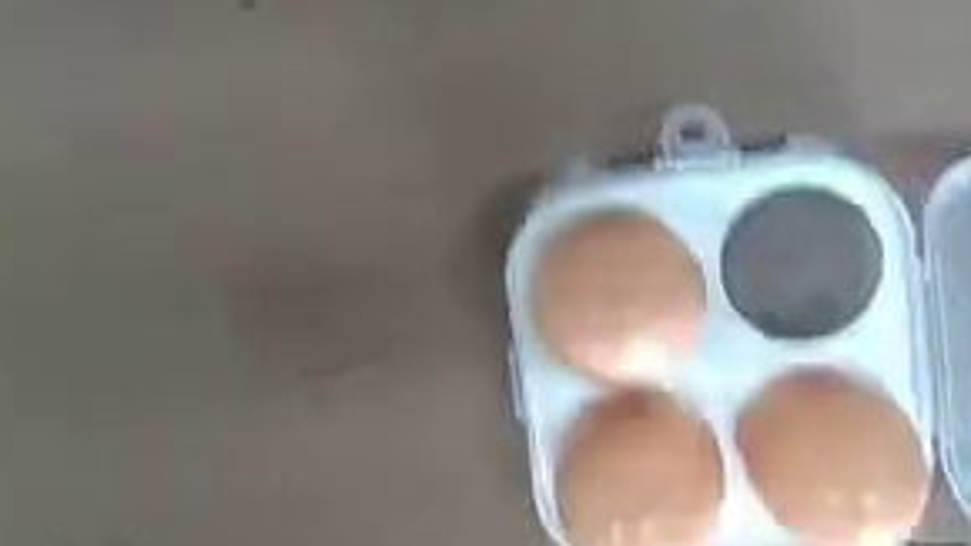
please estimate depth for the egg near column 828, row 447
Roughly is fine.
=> 0.32 m
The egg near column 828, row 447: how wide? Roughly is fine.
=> 0.05 m
